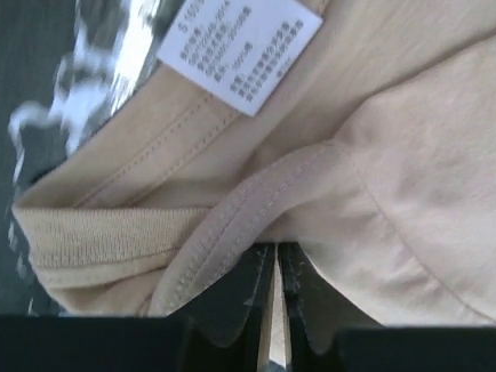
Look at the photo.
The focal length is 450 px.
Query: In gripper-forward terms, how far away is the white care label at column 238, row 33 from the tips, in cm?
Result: 2.2
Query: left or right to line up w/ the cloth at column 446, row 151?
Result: right
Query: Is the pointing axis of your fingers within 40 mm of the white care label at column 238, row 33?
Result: no
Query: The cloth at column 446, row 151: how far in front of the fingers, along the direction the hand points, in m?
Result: 0.012
